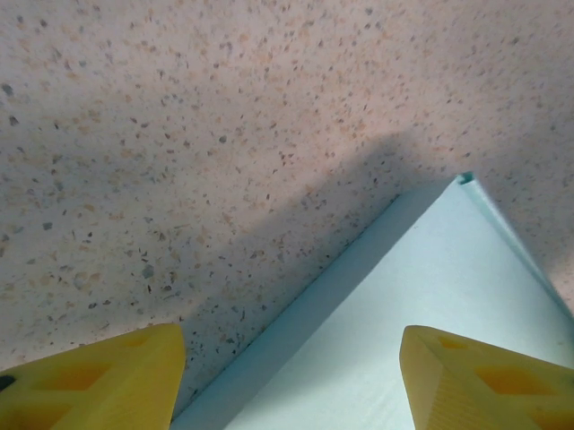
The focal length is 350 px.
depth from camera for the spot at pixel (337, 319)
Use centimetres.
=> Roughly 11.9 centimetres.
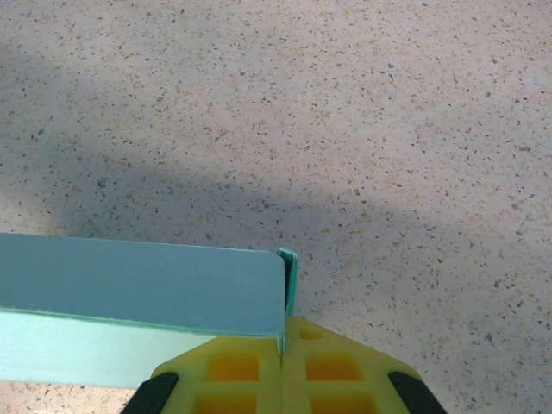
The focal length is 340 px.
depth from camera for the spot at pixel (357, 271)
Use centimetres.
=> Roughly 20.2 centimetres.
